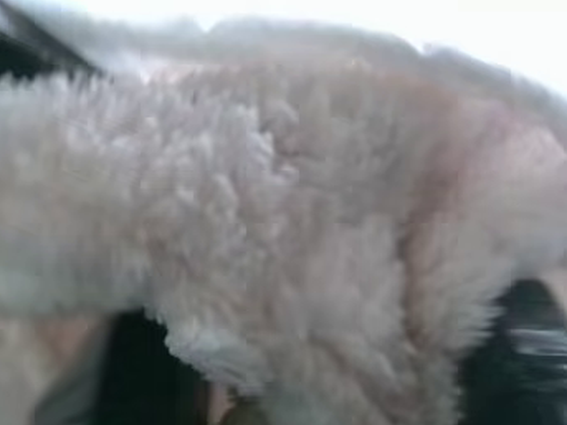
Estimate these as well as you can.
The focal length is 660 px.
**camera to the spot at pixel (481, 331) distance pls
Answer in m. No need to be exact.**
0.06 meters or so.

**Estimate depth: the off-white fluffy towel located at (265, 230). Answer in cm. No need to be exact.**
Estimated at 6 centimeters.

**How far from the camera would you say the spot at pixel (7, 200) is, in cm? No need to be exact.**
It's 6 centimeters away.

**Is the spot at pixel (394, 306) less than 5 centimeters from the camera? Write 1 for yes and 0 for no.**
0

